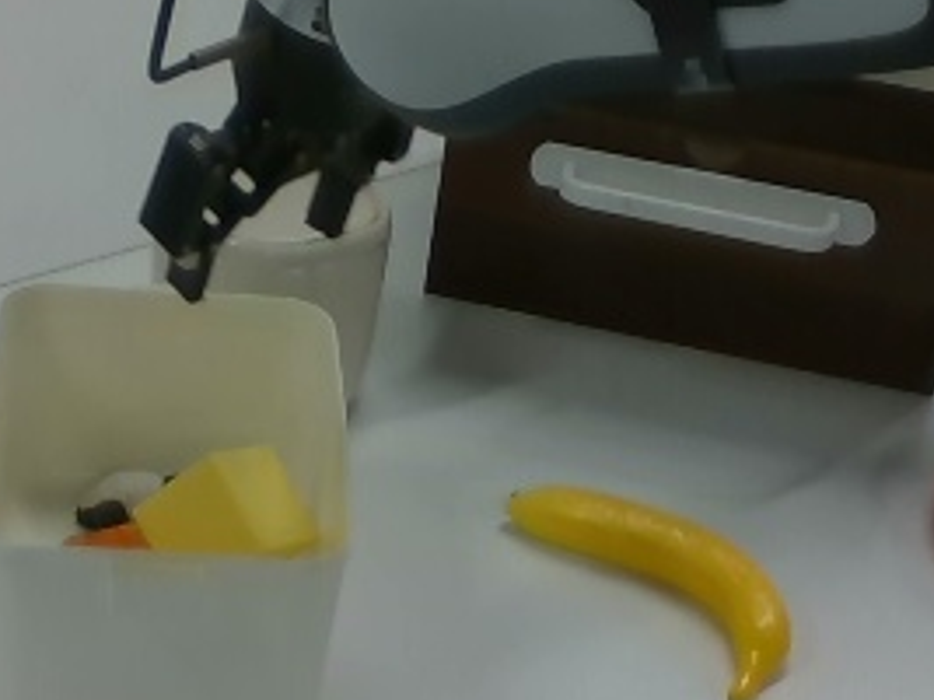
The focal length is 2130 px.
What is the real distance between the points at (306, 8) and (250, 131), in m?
0.082
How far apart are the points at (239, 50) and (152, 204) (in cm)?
8.0
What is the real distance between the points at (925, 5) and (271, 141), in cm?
35.9
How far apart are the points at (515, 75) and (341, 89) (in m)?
0.192
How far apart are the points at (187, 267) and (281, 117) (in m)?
0.096
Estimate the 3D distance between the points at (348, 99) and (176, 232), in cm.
9.8
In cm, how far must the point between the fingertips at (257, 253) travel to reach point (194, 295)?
5.1
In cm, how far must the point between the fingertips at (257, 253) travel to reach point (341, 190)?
5.1
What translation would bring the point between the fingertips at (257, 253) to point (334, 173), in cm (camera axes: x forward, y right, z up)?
0.1, 3.7, 3.9
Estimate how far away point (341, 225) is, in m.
1.048
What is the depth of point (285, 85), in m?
0.910
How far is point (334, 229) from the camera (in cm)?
105.1
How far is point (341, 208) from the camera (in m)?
1.041
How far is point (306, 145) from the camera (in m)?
0.953
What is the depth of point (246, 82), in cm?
92.5
